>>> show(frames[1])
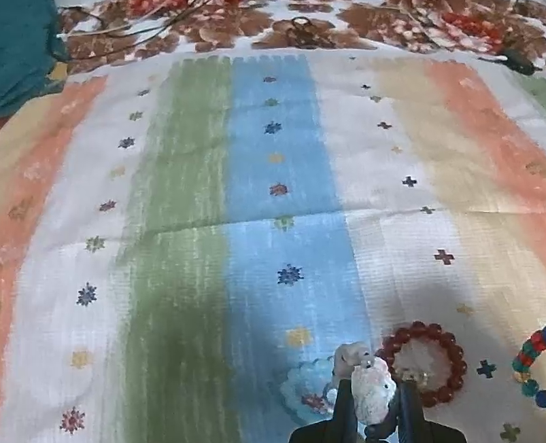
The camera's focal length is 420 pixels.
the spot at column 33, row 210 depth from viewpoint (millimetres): 438
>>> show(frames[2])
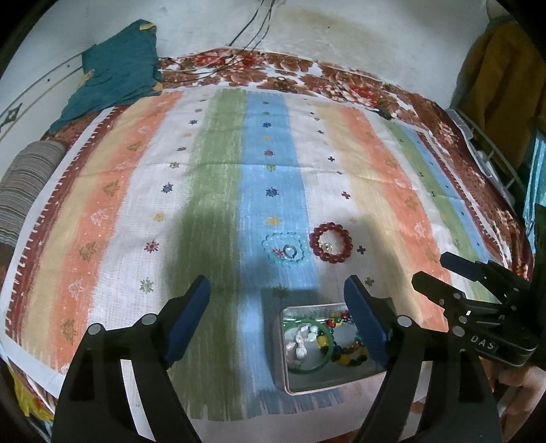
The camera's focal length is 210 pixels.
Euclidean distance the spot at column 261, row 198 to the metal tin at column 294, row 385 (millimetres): 289
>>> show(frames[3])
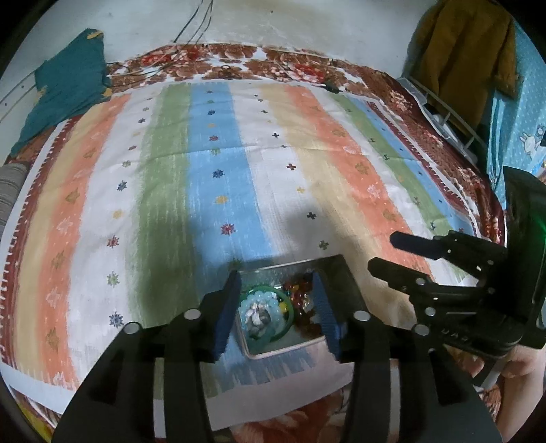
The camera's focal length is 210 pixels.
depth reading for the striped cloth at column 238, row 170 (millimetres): 375
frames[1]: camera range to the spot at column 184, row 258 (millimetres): 377
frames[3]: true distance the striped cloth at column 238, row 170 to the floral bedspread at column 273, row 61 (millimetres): 693
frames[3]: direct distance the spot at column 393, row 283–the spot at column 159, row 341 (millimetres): 151
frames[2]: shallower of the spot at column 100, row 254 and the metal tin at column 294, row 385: metal tin at column 294, row 385
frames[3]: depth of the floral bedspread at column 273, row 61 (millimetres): 706
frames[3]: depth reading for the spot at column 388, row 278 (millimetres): 140
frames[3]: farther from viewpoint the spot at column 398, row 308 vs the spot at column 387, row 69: spot at column 387, row 69
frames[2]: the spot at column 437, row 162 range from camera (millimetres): 618
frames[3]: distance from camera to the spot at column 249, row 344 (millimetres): 220
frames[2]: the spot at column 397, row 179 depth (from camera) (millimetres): 463
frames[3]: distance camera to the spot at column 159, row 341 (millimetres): 65
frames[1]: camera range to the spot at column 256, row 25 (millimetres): 761
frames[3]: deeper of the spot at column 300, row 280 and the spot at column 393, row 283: spot at column 300, row 280
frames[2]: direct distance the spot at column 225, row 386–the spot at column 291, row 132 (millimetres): 521
